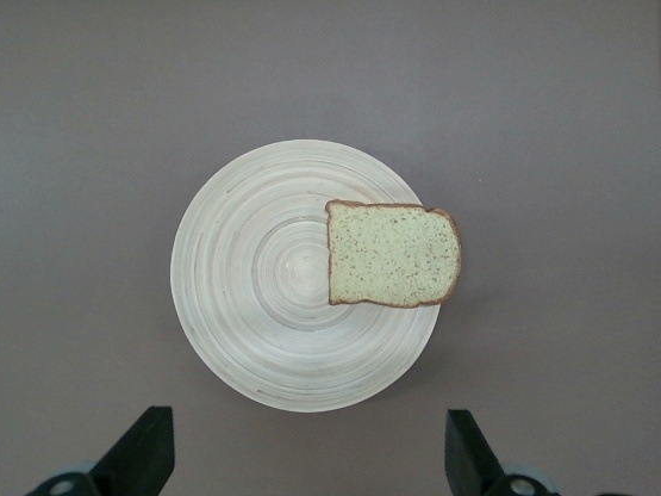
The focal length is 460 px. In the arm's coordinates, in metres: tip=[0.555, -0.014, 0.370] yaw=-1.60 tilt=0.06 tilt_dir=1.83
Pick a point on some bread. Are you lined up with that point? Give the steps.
Bread: at (393, 253)
Spot straight below the gripper: (349, 267)
Offset right in the picture ≈ 0.048 m
Offset up in the picture ≈ 0.016 m
Picture right, in the arm's axes = (cos(yaw), sin(yaw)) = (cos(-1.60), sin(-1.60)) = (-0.029, -1.000)
Picture up, in the arm's axes = (-sin(yaw), cos(yaw)) = (1.000, -0.029)
Move = offset right * picture right + offset up * picture up = 0.048 * (-0.029, -1.000) + 0.016 * (1.000, -0.029) = (0.015, -0.048) m
Goal = tip + move = (0.555, -0.014) + (0.015, -0.048) = (0.570, -0.062) m
Distance to move = sqrt(0.015^2 + (-0.048)^2) = 0.050 m
Lined up (within 0.02 m)? 0.050 >= 0.02, so no
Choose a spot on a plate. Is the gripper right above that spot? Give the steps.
Plate: at (259, 318)
Spot straight below the gripper: (349, 267)
Offset right in the picture ≈ -0.106 m
Offset up in the picture ≈ -0.061 m
Picture right, in the arm's axes = (cos(yaw), sin(yaw)) = (cos(-1.60), sin(-1.60)) = (-0.029, -1.000)
Picture up, in the arm's axes = (-sin(yaw), cos(yaw)) = (1.000, -0.029)
Move = offset right * picture right + offset up * picture up = -0.106 * (-0.029, -1.000) + (-0.061) * (1.000, -0.029) = (-0.058, 0.108) m
Goal = tip + move = (0.555, -0.014) + (-0.058, 0.108) = (0.497, 0.094) m
Distance to move = sqrt((-0.058)^2 + 0.108^2) = 0.123 m
Lined up (within 0.02 m)? 0.123 >= 0.02, so no
